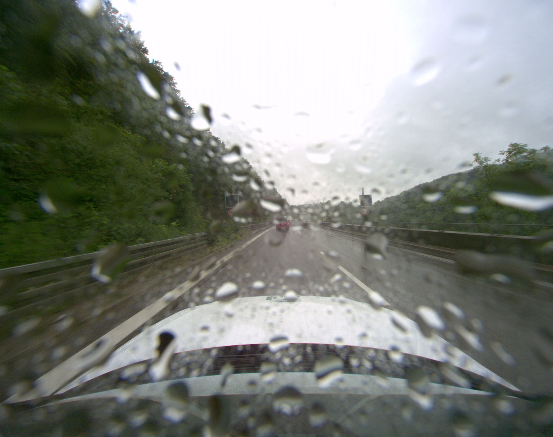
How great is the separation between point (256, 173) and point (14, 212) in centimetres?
1391

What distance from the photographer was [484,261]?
22.7ft

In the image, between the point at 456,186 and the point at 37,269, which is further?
the point at 456,186

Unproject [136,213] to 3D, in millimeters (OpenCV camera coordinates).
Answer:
(-6034, -179, 8705)

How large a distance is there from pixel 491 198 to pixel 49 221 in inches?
906

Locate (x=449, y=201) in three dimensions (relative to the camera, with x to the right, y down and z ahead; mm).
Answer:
(14010, -1301, 17172)

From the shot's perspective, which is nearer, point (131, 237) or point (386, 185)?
point (131, 237)

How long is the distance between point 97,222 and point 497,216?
22428mm

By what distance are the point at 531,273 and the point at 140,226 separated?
1251 cm

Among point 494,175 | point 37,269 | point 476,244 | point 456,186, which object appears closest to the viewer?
point 37,269

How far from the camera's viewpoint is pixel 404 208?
1793 cm

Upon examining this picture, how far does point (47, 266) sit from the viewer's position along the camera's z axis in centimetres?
465

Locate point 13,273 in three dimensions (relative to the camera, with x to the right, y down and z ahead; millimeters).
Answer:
(-5171, 1072, 4016)

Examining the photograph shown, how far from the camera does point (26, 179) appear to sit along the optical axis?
604cm

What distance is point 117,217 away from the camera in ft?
26.6

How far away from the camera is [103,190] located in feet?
25.8

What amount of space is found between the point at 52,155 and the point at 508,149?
76.1 ft

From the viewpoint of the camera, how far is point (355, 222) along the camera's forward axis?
1944cm

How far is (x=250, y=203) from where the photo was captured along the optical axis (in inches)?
713

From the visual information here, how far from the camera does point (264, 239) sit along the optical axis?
73.1ft

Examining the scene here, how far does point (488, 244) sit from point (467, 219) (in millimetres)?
9986

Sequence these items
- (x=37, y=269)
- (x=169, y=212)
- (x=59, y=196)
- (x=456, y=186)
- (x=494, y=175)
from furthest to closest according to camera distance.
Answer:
(x=456, y=186) > (x=494, y=175) > (x=169, y=212) > (x=59, y=196) > (x=37, y=269)

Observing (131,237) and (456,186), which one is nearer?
(131,237)
